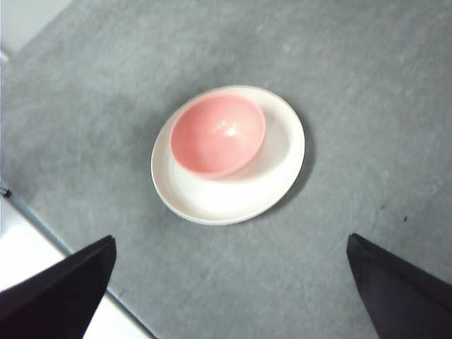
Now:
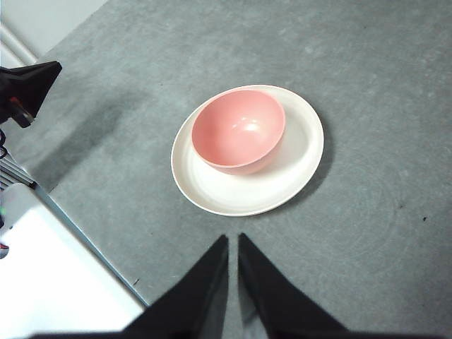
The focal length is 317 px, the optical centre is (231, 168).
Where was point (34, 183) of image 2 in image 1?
[8, 193]
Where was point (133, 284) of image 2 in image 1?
[119, 295]
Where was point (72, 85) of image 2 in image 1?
[44, 88]
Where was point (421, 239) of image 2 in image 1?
[403, 239]
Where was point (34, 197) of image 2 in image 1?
[11, 208]
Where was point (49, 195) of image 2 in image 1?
[27, 206]
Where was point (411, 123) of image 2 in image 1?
[390, 122]
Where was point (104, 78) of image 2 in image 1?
[77, 81]
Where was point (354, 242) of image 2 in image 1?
[337, 245]
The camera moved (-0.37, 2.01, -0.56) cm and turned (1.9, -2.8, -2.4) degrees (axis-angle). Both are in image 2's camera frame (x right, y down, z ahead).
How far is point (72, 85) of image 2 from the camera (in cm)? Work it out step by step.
In image 1: (44, 88)
Lens distortion: small
With the camera's turn undone = (44, 88) rotated by (-1.9, 2.8, 2.4) degrees = (69, 94)
Parallax in y = 94 - 85 = 9 px, too small to triangulate
Depth: about 61.9 cm
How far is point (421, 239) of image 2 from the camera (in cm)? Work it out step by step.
In image 1: (403, 239)
Lens distortion: small
With the camera's turn undone = (403, 239) rotated by (-1.9, 2.8, 2.4) degrees = (422, 260)
Parallax in y = 260 - 239 = 21 px
Pixels from centre = 260 - 168 = 92 px
Depth = (focal length * move down - pixels from centre * move ahead) / parallax = (317 * 2.01 - 92 * (-0.56)) / 21 = (637.17 - (-51.52)) / 21 = 688.69 / 21 = 32.8 cm
